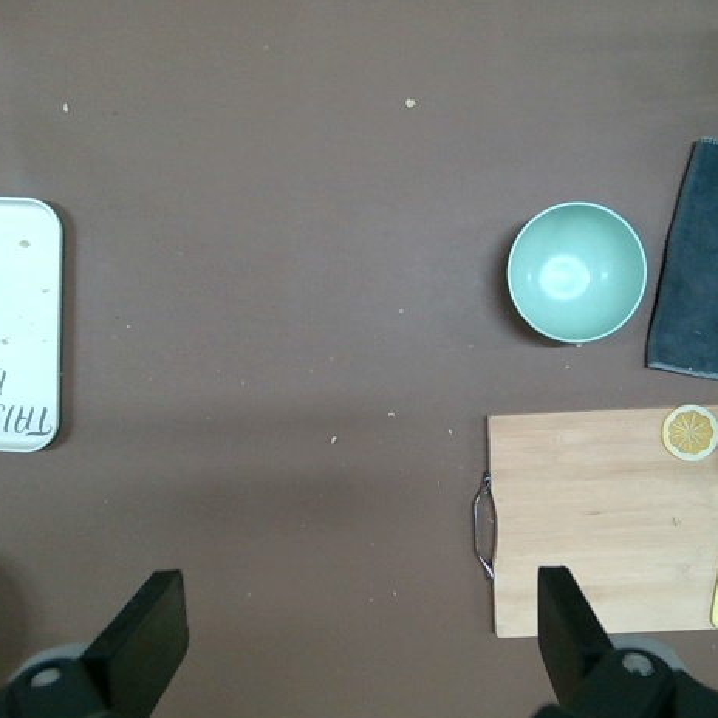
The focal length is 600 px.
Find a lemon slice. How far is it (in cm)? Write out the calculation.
Pixel: (689, 434)
Endpoints: (690, 406), (690, 460)
Size in the image = 460 - 406 = 54 px
Physical size ≈ 5.6 cm
Depth = focal length · physical size / size in the image = 600 · 5.6 / 54 = 62.2 cm
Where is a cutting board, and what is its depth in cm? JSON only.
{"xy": [593, 500], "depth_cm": 61.8}
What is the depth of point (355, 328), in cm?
62.6
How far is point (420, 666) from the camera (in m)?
0.643
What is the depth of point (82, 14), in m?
0.612
